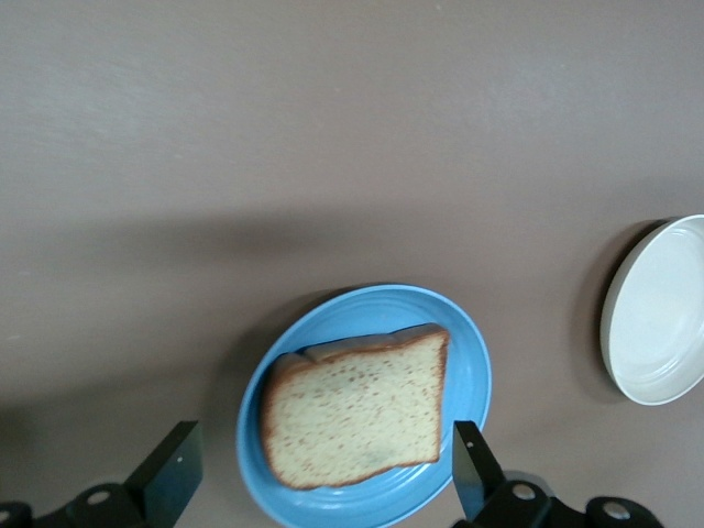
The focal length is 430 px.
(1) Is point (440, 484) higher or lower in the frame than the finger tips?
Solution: Lower
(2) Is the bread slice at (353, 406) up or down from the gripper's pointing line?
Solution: Down
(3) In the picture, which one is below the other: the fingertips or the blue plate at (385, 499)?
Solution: The blue plate at (385, 499)
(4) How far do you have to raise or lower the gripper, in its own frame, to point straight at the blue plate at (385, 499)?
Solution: Down 5.5 in
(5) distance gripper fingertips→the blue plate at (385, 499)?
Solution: About 8.6 in
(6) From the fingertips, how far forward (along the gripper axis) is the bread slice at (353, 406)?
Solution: About 5.2 in
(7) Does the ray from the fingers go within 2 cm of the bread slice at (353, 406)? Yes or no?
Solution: No
